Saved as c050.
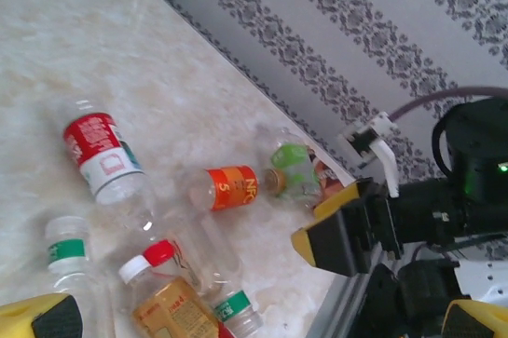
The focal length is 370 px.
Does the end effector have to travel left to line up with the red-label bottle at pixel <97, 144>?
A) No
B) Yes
B)
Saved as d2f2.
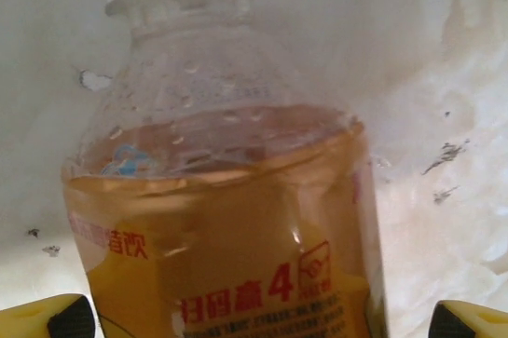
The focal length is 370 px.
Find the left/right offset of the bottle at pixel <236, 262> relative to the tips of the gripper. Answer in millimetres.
4mm to the left
